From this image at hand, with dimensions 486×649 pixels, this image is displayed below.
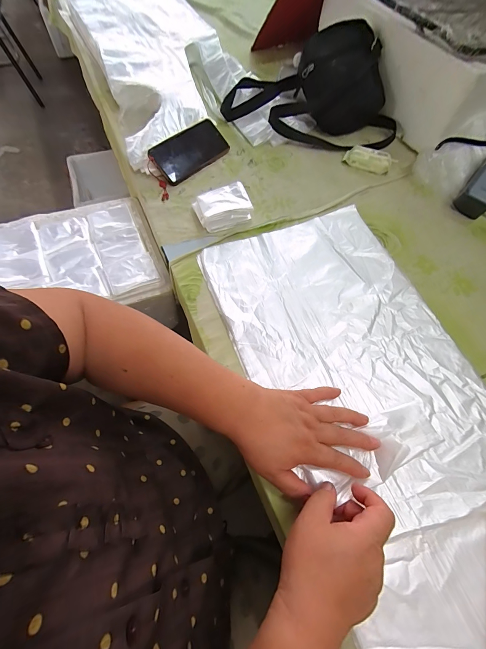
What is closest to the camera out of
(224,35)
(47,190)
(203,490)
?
(203,490)

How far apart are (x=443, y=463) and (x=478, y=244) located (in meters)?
0.398

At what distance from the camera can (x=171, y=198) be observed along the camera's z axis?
1.792ft

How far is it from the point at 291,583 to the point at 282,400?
164 millimetres

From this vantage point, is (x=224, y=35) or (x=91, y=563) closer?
(x=91, y=563)

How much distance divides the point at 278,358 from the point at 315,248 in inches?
8.51

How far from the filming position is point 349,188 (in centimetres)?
57.4

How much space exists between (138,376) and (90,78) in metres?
1.035

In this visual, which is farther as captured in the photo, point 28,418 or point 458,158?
point 458,158

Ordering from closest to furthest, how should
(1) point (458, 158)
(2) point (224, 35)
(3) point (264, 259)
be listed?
(3) point (264, 259)
(1) point (458, 158)
(2) point (224, 35)

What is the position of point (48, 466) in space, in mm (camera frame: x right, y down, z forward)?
(-136, 99, 188)

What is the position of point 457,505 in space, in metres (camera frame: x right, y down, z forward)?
(0.245, 0.208, 0.330)

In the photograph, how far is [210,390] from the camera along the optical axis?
0.298 metres

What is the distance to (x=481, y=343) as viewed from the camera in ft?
1.450

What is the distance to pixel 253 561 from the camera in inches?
17.17

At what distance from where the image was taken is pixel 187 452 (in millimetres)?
419

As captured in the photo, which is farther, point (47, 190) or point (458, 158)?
point (47, 190)

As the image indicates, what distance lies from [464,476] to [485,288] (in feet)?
0.998

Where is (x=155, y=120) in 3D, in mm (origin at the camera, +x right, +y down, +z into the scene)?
(-175, -402, 570)

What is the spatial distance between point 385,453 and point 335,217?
39.6 centimetres

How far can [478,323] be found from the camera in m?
0.457

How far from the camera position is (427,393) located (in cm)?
39.3

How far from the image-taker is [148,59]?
709 mm
